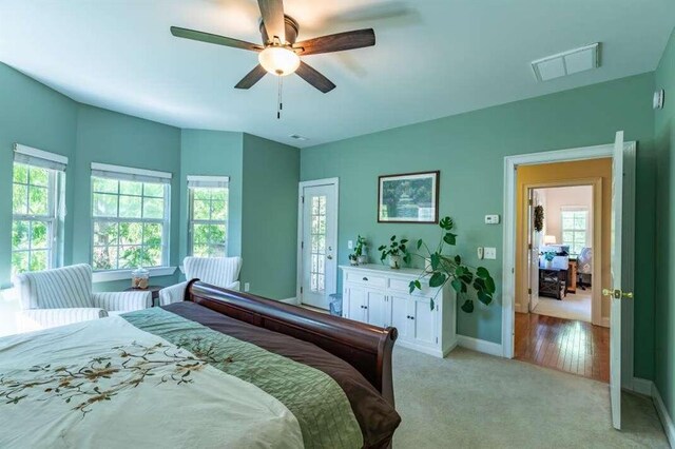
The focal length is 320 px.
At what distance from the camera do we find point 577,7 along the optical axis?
192cm

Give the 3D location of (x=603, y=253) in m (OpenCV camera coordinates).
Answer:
(3.69, 0.40, 4.43)

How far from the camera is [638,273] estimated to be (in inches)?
105

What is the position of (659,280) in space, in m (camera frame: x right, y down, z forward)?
(2.50, 0.44, 2.48)

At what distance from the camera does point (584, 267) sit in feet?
24.2

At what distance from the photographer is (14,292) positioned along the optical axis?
2797 millimetres

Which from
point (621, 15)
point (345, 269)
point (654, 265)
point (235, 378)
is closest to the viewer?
point (235, 378)

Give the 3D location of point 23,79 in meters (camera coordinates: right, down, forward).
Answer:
(-2.87, -1.33, 2.92)

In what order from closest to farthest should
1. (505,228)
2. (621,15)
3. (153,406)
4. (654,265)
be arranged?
1. (153,406)
2. (621,15)
3. (654,265)
4. (505,228)

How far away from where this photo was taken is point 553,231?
8.56 m

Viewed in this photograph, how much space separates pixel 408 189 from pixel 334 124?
1280 millimetres

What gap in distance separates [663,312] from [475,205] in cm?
173

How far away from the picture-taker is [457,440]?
2021 mm

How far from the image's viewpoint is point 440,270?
3.49m

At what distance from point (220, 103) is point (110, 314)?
2.44 meters

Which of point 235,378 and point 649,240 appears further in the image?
point 649,240

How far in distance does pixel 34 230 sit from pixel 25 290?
91 centimetres

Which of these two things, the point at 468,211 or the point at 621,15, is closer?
the point at 621,15

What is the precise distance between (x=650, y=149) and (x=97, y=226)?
18.5 feet

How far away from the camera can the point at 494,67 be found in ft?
8.64

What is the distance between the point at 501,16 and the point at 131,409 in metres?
2.73

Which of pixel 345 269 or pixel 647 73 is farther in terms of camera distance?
pixel 345 269

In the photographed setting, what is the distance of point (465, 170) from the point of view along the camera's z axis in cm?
365
